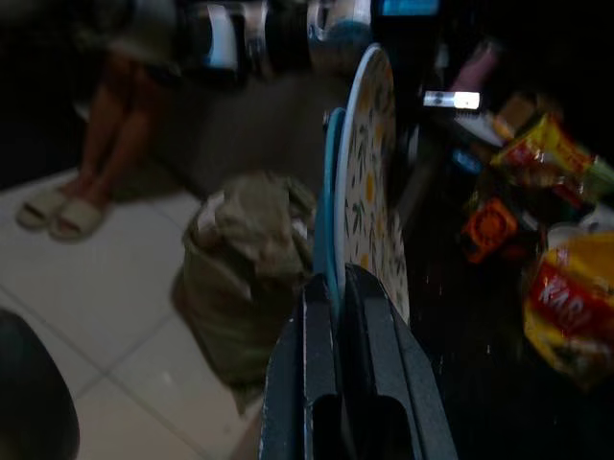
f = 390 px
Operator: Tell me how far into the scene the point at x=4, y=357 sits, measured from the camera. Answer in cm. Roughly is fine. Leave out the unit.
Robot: 41
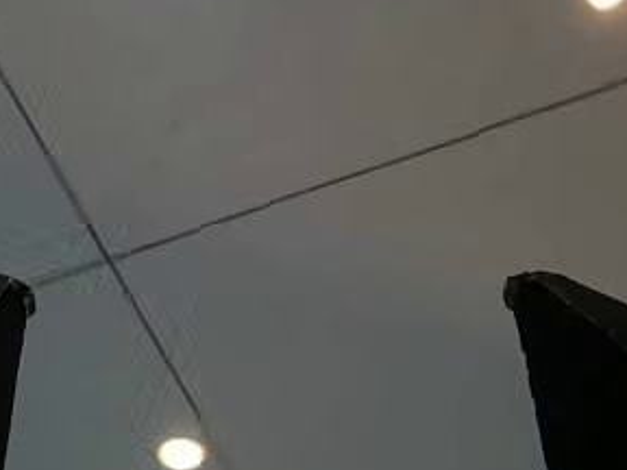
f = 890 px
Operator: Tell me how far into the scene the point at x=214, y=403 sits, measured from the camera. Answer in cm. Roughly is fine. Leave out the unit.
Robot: 85
